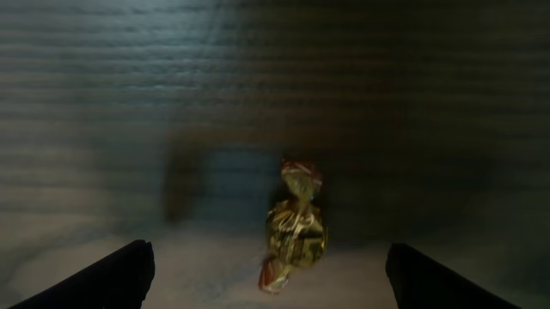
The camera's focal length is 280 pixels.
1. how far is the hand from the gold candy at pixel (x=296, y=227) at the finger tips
~0.013 meters
